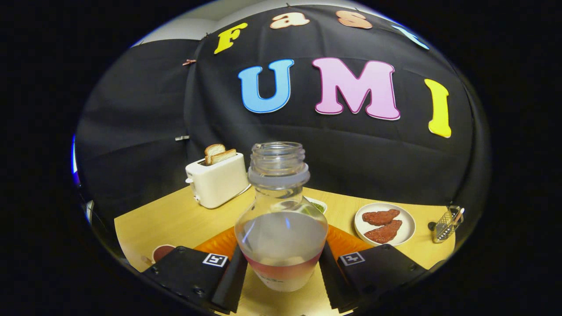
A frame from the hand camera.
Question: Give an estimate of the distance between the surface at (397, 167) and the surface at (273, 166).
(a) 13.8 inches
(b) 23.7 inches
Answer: (b) 23.7 inches

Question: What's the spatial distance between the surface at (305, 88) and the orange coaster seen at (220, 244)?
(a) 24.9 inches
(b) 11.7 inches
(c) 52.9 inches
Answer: (a) 24.9 inches

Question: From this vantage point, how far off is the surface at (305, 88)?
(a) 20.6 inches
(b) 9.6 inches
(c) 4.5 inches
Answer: (a) 20.6 inches

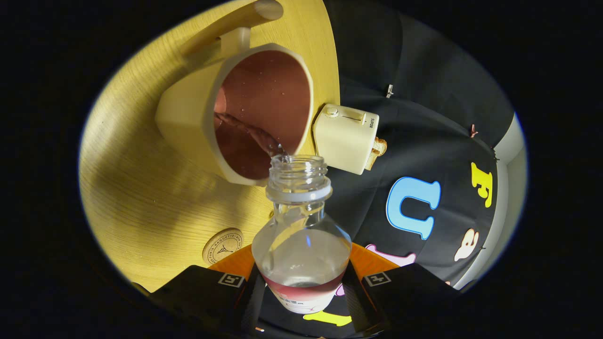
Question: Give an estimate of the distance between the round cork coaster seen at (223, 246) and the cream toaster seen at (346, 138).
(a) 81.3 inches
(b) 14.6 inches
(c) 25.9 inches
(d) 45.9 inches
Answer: (b) 14.6 inches

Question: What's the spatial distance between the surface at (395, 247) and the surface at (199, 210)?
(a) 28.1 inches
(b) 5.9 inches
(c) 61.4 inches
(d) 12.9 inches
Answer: (a) 28.1 inches

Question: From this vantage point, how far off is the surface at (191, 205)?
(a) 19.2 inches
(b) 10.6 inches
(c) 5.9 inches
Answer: (c) 5.9 inches

